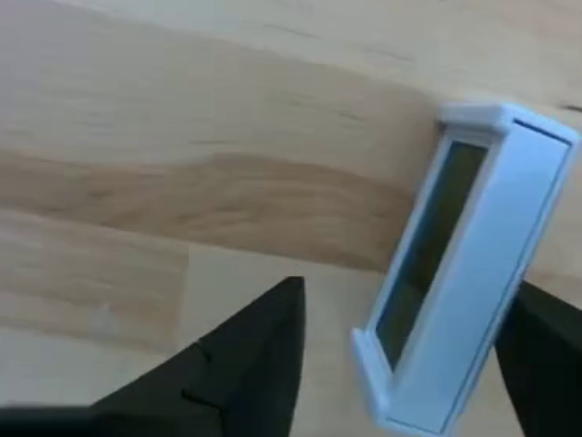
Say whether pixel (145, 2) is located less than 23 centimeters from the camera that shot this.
Yes.
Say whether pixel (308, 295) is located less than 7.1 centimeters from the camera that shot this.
No.
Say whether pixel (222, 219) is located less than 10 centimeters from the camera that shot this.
No.
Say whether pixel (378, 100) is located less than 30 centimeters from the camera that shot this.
Yes.
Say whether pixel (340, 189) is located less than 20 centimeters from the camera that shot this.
Yes.
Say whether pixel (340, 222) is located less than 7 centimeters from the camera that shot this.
No.
